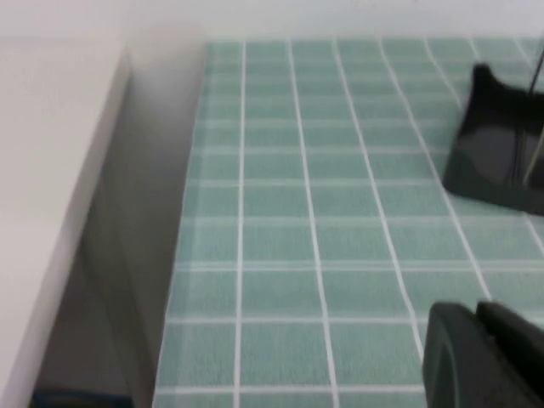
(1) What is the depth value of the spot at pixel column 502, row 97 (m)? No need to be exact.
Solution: 0.44 metres.
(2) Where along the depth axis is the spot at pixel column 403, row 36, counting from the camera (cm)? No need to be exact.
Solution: 53 centimetres.
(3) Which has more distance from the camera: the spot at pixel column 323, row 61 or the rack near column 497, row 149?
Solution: The spot at pixel column 323, row 61.
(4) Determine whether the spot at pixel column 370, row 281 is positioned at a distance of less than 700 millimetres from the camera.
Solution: Yes.
